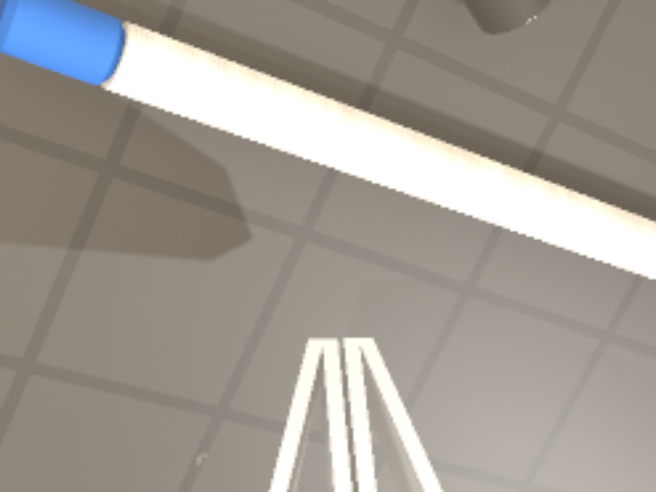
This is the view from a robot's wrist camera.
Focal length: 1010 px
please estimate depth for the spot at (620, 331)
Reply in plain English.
The picture puts the spot at (620, 331) at a depth of 15.9 centimeters.
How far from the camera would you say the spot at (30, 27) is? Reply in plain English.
The depth of the spot at (30, 27) is 10.2 centimeters.
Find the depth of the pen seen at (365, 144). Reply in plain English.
The depth of the pen seen at (365, 144) is 12.2 centimeters.
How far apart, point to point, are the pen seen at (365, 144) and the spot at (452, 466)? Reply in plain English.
The distance from the pen seen at (365, 144) to the spot at (452, 466) is 6.0 centimeters.
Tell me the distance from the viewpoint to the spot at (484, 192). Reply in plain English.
The z-distance from the camera to the spot at (484, 192) is 13.1 centimeters.
